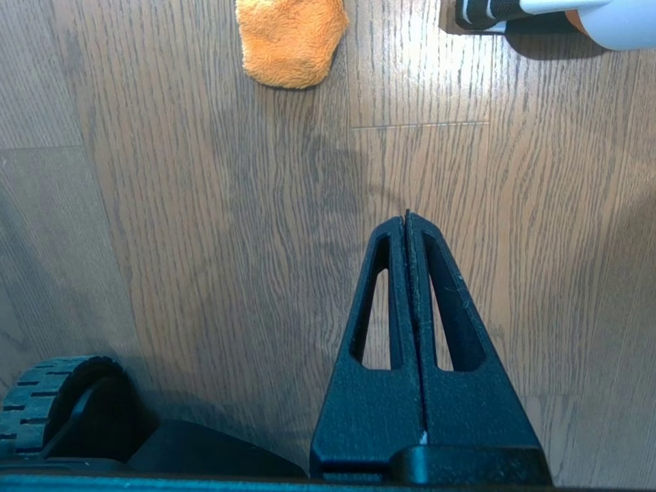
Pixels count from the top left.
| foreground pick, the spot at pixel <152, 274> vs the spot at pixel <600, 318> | The spot at pixel <600, 318> |
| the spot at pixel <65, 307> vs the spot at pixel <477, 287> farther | The spot at pixel <65, 307> |
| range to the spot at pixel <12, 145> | 456 millimeters |
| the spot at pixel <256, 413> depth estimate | 509 millimeters |
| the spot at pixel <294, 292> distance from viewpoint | 456 millimeters |
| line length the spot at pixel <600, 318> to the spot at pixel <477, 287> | 127 millimeters |
